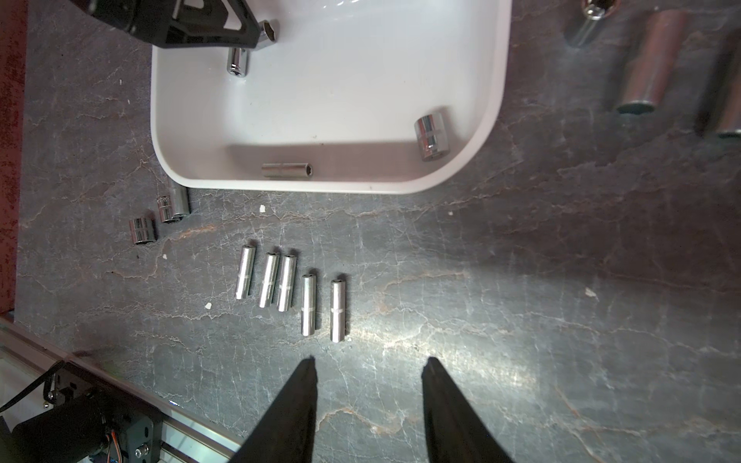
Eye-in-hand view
In the camera image, if the gripper moves a little to the right, is it moving away from or toward the slim steel socket at <248, 249>?
away from
Which half of the photo would you search to find the slim steel socket at <248, 249>, left or right?
left
